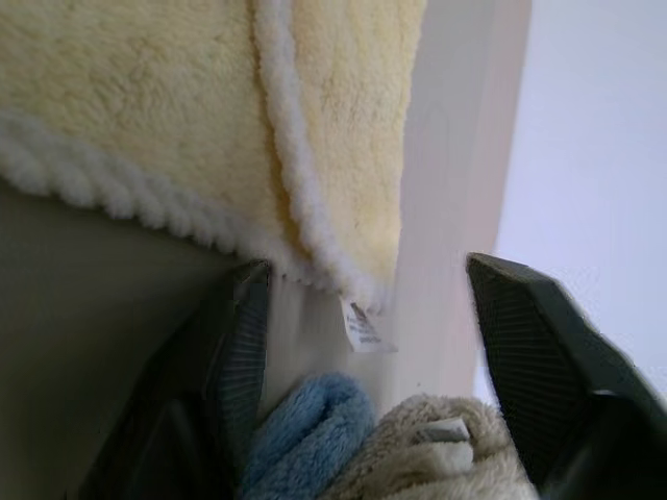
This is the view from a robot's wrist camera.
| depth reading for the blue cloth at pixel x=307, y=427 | 3.9 inches |
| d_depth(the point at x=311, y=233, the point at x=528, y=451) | 1.3 inches |
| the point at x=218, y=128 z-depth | 3.2 inches |
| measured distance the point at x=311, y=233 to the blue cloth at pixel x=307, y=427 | 1.9 inches |
